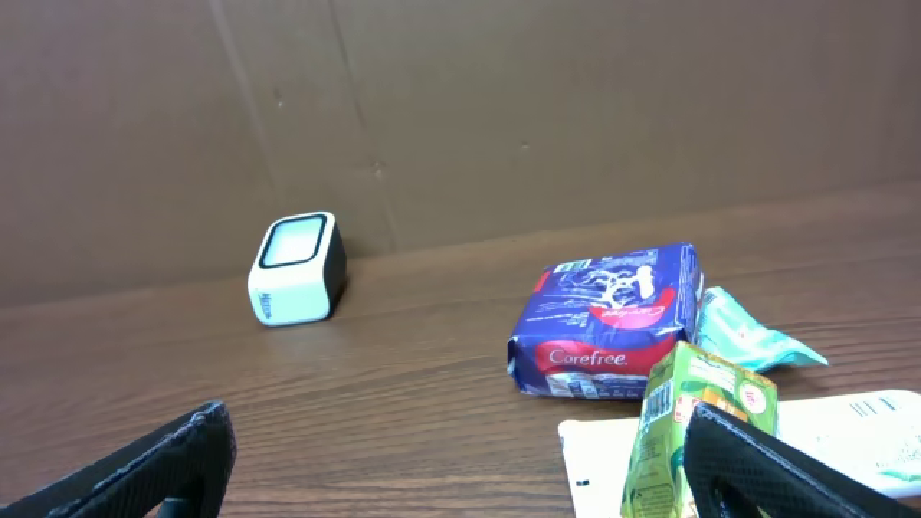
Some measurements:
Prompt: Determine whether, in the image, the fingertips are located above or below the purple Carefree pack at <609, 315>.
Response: below

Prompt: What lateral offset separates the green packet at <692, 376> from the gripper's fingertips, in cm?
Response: right by 11.9 centimetres

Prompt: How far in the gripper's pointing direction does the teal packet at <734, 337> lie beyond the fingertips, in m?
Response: about 0.209 metres

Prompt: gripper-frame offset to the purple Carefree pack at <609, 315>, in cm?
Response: right by 10.3 centimetres, then down by 9.7 centimetres, then forward by 20.1 centimetres

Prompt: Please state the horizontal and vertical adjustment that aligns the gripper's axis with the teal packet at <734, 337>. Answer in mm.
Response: right by 198 millimetres, then down by 120 millimetres

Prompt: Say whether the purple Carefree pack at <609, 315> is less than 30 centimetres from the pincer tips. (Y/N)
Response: Y

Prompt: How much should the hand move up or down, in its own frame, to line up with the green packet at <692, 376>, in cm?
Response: down by 8.1 centimetres

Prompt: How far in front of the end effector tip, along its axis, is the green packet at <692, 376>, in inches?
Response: about 4.6 inches

